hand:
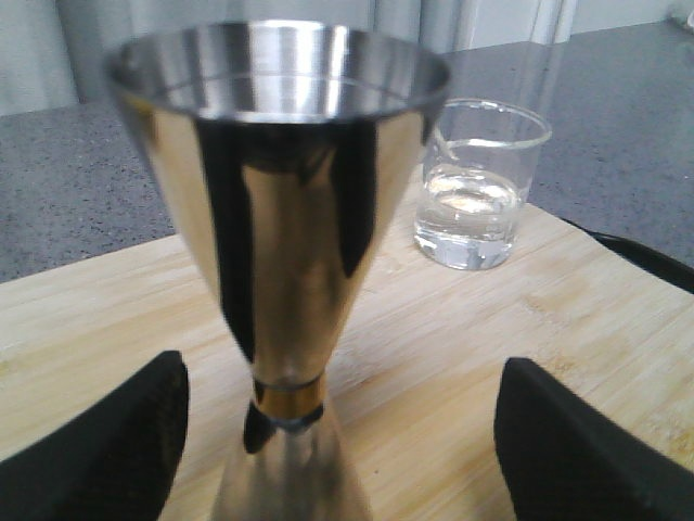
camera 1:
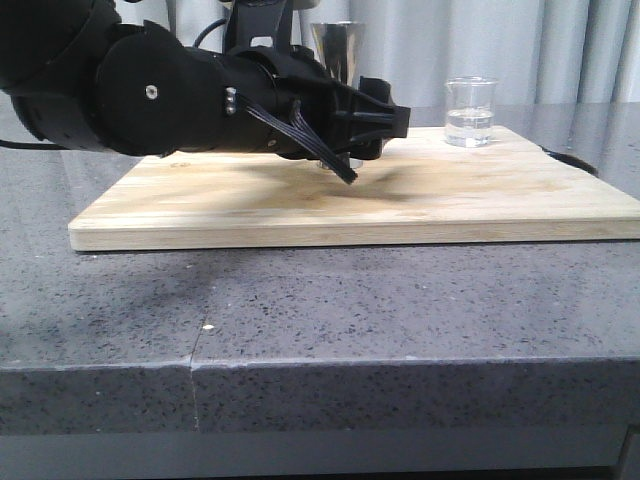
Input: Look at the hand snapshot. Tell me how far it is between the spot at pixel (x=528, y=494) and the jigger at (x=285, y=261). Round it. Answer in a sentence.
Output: The segment joining the spot at pixel (x=528, y=494) and the jigger at (x=285, y=261) has a length of 7 cm.
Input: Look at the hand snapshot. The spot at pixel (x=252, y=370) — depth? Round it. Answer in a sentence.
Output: The spot at pixel (x=252, y=370) appears at a camera distance of 10 cm.
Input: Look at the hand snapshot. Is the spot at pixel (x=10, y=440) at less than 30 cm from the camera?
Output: Yes.
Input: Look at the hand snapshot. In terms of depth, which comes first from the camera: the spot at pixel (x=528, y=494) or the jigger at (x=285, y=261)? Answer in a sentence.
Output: Of the spot at pixel (x=528, y=494) and the jigger at (x=285, y=261), the one in front from the camera's view is the jigger at (x=285, y=261).
